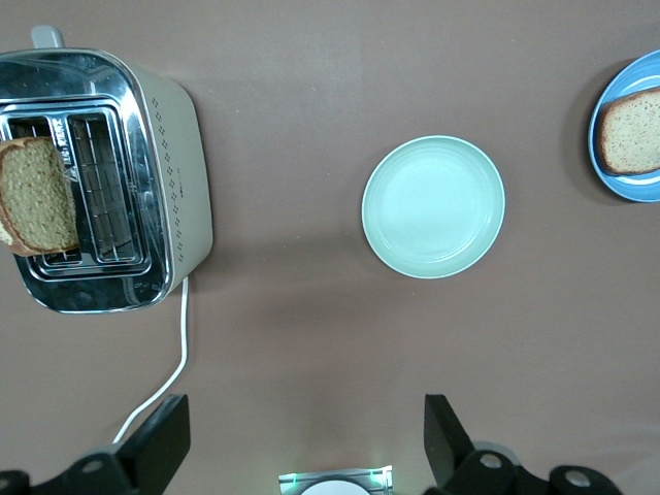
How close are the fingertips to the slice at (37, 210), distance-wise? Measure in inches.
Close to 13.4 in.
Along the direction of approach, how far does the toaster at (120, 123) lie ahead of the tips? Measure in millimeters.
About 209 mm, forward only.
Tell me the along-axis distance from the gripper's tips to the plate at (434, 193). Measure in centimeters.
Estimated 40.8 cm.
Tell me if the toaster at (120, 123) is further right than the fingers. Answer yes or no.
No.
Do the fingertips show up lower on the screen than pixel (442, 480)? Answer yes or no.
No.
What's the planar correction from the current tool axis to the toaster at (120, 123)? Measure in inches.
Move 7.2 in to the left and 6.3 in up.
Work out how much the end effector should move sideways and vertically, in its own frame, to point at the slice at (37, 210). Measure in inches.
To line the gripper up with the slice at (37, 210) in its own frame, it should move 10.2 in to the left and 3.2 in up.
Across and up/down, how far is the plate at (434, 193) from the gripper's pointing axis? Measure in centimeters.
The in-plane displacement from the gripper axis to the plate at (434, 193) amounts to 15.2 cm to the right and 10.9 cm up.
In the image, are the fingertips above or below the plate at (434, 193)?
The fingertips appear below the plate at (434, 193) in the image.
